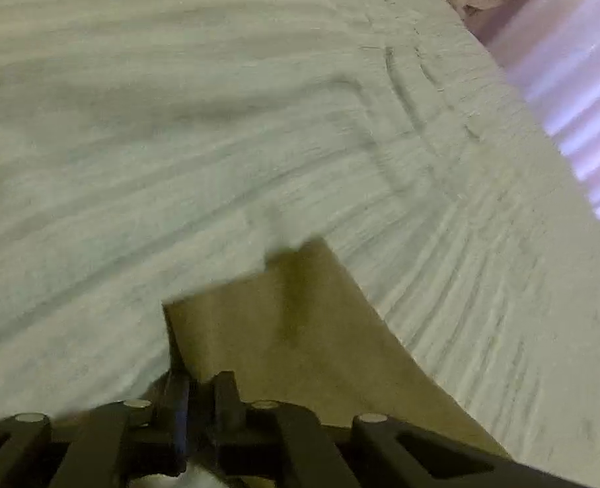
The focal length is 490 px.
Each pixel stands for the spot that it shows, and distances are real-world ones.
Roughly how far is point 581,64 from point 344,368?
1.670m

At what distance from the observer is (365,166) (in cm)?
30.9

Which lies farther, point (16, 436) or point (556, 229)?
point (556, 229)

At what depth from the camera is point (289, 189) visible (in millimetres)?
238

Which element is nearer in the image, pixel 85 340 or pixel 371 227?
pixel 85 340

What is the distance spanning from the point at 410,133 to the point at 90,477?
0.393m

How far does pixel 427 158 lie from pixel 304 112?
7.35 inches

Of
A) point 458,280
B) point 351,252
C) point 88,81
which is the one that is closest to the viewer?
point 88,81

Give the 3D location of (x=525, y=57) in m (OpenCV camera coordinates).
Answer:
(0.787, -0.628, 1.520)

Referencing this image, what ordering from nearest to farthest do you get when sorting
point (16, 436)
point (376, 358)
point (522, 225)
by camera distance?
point (16, 436)
point (376, 358)
point (522, 225)

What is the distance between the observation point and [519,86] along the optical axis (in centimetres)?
157.0

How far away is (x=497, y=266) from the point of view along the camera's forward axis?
430 millimetres

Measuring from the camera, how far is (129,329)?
0.474ft

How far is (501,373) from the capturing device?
335 mm

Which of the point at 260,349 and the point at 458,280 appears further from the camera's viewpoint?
the point at 458,280

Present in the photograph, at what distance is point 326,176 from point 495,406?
0.186m

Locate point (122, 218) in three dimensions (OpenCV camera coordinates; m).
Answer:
(-0.058, -0.009, 0.158)

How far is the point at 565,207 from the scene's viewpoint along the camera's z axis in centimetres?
84.9

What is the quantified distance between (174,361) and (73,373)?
0.120 ft

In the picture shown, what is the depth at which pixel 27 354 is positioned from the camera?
11.6 centimetres

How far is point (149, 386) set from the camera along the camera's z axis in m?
0.142

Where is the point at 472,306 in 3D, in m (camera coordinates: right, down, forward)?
(0.125, 0.043, 0.348)

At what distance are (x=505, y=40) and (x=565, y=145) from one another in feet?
1.322
